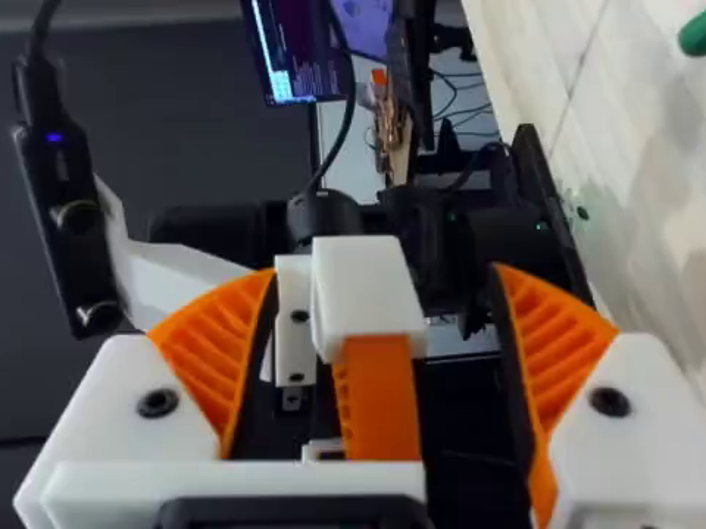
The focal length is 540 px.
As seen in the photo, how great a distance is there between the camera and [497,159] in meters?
0.532

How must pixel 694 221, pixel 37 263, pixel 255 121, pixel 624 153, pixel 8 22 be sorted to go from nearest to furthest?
pixel 694 221
pixel 624 153
pixel 37 263
pixel 255 121
pixel 8 22

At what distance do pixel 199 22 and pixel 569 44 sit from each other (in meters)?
3.107

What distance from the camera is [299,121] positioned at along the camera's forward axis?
266.8 cm

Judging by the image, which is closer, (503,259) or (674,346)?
(674,346)

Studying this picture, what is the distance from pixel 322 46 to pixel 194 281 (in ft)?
6.224

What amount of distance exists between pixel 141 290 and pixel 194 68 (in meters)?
2.880

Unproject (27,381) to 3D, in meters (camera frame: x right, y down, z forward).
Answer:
(-1.207, 0.434, 2.039)

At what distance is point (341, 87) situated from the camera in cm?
212.3

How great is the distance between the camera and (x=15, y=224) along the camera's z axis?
236.3 cm

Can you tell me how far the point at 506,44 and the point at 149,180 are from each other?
2310mm

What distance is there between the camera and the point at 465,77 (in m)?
2.189

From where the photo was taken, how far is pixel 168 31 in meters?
2.997

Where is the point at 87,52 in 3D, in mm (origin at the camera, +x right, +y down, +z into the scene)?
(-1427, -1147, 2923)

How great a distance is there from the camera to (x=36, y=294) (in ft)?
7.201

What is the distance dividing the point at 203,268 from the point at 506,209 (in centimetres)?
23.7

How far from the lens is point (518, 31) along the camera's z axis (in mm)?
442

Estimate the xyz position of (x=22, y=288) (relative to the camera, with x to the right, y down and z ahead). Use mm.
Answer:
(-1329, 97, 2211)

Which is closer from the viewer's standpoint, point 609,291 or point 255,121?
point 609,291

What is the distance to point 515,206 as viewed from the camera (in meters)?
0.427

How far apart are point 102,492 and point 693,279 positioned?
25.5 cm

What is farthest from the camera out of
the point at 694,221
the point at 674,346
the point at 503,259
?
the point at 503,259

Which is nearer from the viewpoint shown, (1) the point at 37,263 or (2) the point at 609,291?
(2) the point at 609,291
